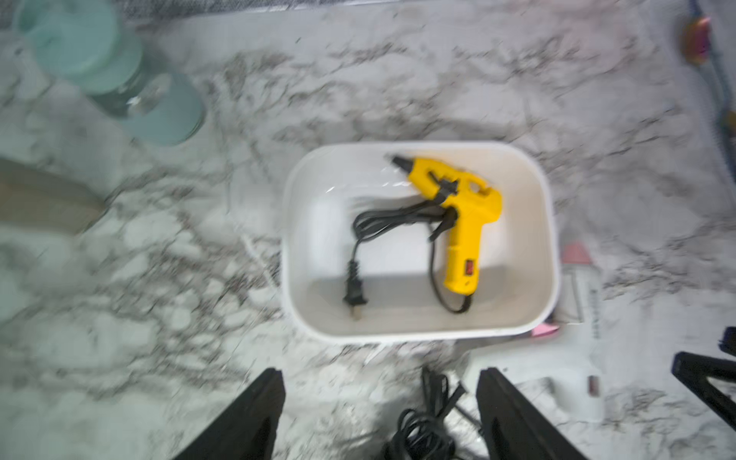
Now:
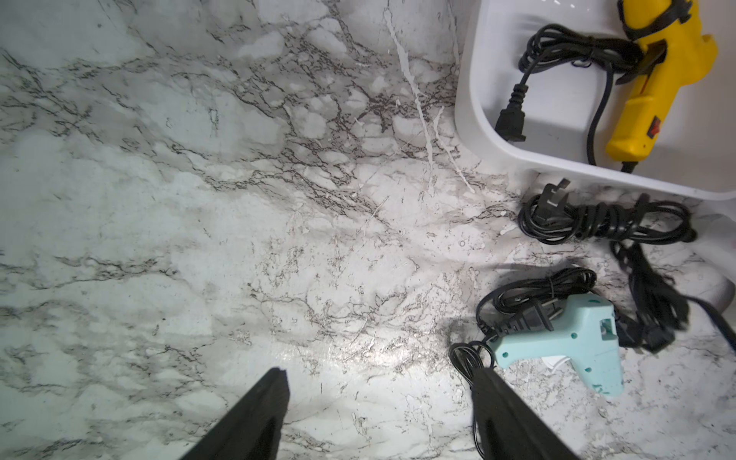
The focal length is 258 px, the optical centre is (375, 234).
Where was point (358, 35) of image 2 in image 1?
[208, 237]
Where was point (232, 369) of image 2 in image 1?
out of view
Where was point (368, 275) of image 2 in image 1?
hidden
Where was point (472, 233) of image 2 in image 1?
[337, 372]
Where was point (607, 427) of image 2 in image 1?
out of view
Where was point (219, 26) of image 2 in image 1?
[94, 263]
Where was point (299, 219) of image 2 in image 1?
[176, 406]
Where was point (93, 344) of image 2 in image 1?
out of view
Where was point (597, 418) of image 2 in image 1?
out of view
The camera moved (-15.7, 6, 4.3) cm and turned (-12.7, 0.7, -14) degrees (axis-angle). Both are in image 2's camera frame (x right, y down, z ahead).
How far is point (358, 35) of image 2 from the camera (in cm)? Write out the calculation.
Same point in image 1: (208, 237)
Lens distortion: small, but non-square pixels can throw off triangulation
Estimated depth: about 22.1 cm
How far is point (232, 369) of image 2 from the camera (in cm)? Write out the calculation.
Same point in image 1: out of view, so can't triangulate
Estimated depth: about 23.8 cm
